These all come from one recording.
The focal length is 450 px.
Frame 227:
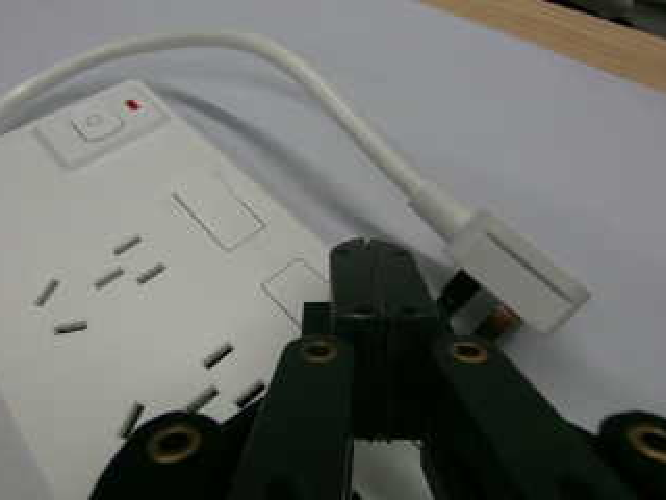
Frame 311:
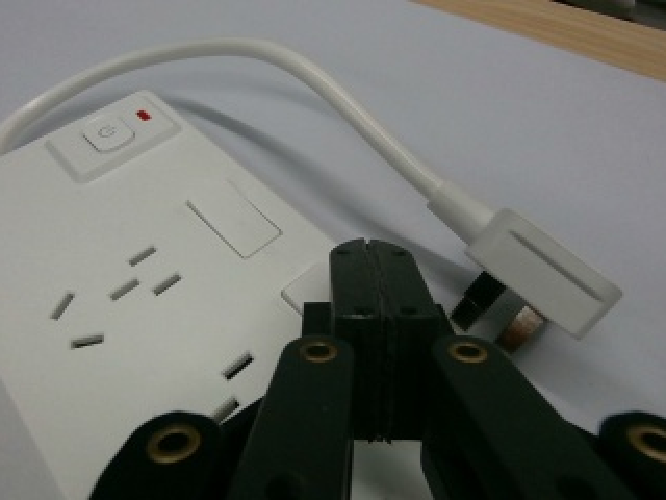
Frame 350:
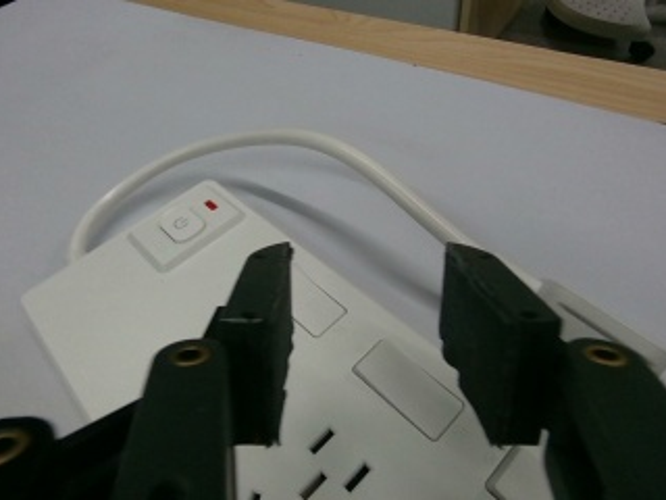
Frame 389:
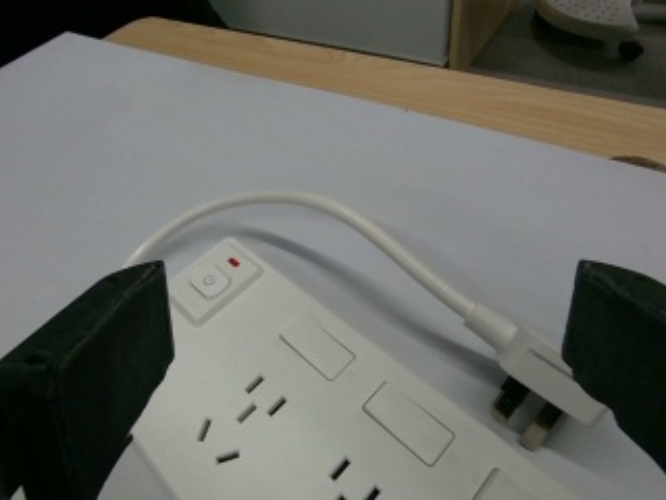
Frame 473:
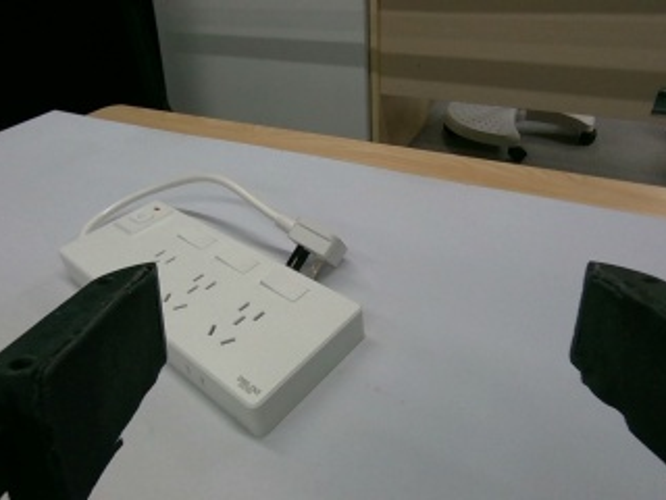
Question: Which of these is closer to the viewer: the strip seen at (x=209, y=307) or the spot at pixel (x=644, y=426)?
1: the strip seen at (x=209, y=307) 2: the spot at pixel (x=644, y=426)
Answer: 2

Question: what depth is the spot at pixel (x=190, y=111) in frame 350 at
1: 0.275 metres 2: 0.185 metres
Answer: 1

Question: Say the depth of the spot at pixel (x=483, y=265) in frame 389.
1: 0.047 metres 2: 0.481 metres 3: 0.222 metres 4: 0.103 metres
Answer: 3

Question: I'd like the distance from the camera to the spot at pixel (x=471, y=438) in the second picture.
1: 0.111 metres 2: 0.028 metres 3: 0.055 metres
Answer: 3

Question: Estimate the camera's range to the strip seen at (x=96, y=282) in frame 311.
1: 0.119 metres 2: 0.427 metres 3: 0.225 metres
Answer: 1

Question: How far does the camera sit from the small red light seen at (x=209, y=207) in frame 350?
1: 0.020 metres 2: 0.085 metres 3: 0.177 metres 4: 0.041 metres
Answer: 3

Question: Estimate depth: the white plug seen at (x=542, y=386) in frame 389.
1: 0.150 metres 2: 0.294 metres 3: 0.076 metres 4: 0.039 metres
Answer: 1

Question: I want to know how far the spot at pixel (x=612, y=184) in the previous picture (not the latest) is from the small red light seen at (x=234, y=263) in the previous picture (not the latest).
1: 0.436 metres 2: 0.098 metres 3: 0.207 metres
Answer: 3

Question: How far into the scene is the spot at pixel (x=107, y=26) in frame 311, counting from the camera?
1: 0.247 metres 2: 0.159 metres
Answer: 1

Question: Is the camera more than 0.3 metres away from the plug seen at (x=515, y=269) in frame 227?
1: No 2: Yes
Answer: 1

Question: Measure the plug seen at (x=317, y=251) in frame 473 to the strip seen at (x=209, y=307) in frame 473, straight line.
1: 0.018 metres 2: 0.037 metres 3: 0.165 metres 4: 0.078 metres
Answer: 4

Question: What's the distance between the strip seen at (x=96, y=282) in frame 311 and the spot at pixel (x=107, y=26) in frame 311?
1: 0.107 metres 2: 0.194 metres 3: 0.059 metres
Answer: 2

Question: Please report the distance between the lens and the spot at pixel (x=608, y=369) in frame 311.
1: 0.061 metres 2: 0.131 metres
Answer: 2

